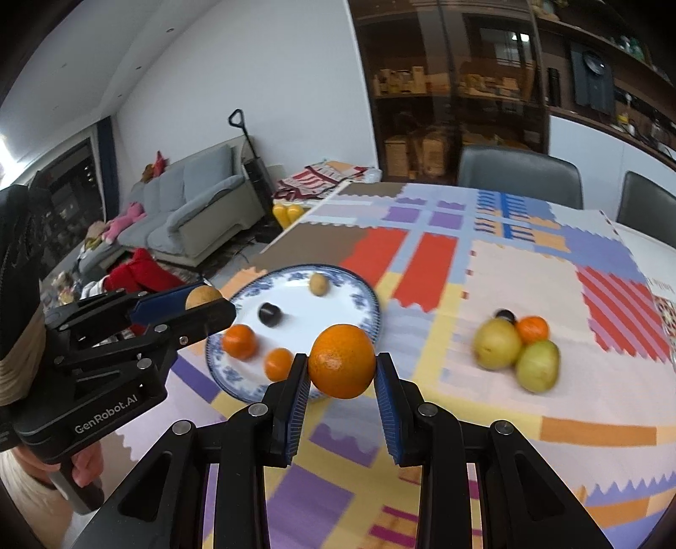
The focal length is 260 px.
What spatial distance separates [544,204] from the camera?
46.0 centimetres

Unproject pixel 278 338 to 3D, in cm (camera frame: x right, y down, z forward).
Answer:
(-7.5, 5.6, 29.9)

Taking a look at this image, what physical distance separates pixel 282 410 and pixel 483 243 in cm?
41.2

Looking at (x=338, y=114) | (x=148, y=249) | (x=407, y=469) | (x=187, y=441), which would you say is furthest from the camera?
(x=148, y=249)

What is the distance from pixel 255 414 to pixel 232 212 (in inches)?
83.04

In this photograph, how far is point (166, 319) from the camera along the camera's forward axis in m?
0.11

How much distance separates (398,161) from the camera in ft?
4.07

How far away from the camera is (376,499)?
0.508 ft

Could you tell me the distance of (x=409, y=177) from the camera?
4.215 ft

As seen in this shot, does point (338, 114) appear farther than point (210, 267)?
No

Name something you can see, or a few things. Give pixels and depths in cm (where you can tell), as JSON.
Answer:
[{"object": "tan fruit", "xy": [318, 284], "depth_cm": 33.3}, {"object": "tangerine", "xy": [532, 328], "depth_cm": 20.2}, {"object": "dark plum", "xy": [505, 315]}]

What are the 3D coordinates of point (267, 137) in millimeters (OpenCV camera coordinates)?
(-576, -1193, 1704)

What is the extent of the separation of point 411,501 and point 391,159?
141.3cm

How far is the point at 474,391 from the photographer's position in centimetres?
20.8

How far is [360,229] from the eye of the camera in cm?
47.2

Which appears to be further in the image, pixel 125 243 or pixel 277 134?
pixel 125 243

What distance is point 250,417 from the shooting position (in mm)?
68

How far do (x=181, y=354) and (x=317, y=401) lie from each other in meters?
0.21
